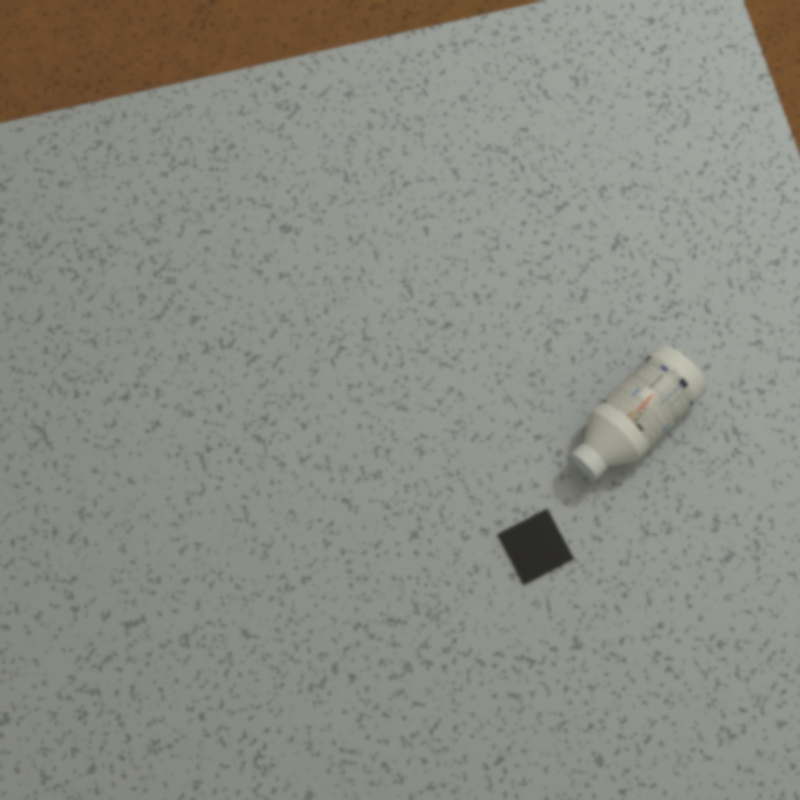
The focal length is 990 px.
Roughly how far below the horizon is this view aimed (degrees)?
74°

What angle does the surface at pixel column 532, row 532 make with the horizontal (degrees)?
0°

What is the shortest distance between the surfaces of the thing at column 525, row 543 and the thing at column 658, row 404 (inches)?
1.7 inches

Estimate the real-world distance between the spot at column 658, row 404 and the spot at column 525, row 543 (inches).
6.4 inches

